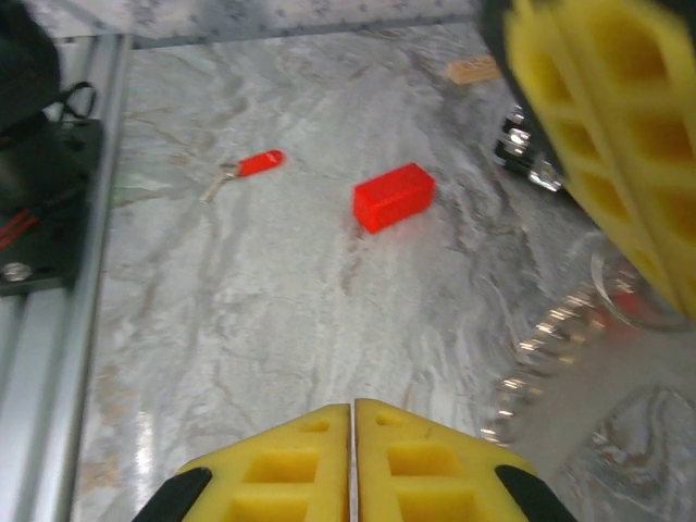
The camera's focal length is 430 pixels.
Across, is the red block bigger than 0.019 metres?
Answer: yes
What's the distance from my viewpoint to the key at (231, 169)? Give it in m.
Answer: about 0.375 metres
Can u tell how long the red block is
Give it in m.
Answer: about 0.066 metres
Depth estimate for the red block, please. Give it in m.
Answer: about 0.317 metres
